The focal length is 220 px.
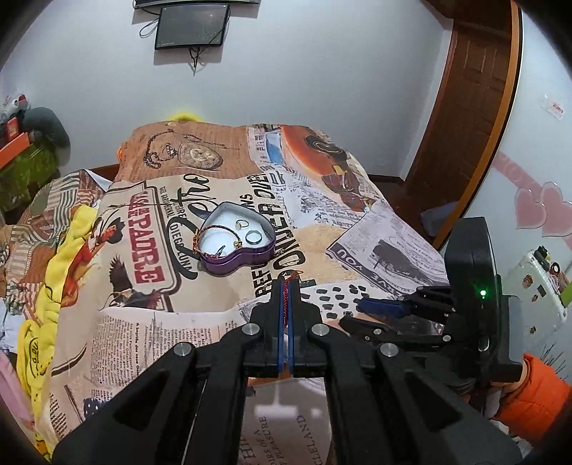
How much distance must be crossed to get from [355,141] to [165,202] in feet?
5.614

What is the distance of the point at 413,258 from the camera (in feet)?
1.183

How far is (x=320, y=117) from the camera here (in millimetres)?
1448

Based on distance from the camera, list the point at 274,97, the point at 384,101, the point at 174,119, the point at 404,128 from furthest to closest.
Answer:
1. the point at 404,128
2. the point at 384,101
3. the point at 274,97
4. the point at 174,119

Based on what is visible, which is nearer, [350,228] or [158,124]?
[350,228]

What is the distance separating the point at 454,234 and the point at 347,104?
5.479 ft

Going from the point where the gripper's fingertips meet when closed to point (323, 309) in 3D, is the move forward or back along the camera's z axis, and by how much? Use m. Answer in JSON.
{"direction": "forward", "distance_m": 0.089}

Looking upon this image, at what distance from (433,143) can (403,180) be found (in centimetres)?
56.5

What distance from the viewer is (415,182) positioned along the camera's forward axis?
191.8 centimetres

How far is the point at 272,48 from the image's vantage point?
100.6 cm

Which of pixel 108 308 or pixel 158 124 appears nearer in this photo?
pixel 108 308

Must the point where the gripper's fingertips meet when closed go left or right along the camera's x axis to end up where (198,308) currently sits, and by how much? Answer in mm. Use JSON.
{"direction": "left", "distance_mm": 98}

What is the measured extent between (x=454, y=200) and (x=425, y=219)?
36.9 cm

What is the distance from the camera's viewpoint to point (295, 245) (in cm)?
29.5

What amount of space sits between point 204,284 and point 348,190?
0.489m

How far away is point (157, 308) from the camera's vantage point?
0.202 m

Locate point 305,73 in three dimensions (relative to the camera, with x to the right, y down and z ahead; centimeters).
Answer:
(12.4, -104.1, 118.4)

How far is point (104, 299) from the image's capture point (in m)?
0.189

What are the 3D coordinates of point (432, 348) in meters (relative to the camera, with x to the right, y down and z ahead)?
(0.110, 0.088, 0.120)

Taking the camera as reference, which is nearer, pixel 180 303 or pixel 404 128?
pixel 180 303

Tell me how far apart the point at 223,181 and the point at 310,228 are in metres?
0.235

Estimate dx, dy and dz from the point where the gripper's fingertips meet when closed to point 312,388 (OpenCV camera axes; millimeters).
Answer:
(21, 90, 10)

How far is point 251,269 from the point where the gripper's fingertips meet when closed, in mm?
155

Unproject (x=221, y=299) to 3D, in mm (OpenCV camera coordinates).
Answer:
(-76, 80, 239)

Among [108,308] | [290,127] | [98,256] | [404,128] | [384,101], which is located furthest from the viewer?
[404,128]

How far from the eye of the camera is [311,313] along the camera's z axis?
0.094 metres

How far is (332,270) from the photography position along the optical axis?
0.263 m
